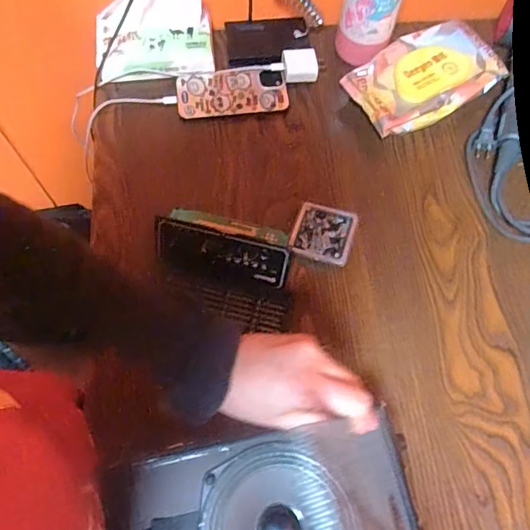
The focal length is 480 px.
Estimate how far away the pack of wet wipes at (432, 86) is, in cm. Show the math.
Edge pixels: (367, 117), (481, 37)
Physical size ≈ 17.8 cm
Apparent size = √((481 − 367)² + (117 − 37)²) = 139 px
Distance from the camera = focal length × physical size ÷ apparent size = 480 × 17.8 ÷ 139 = 61.5 cm
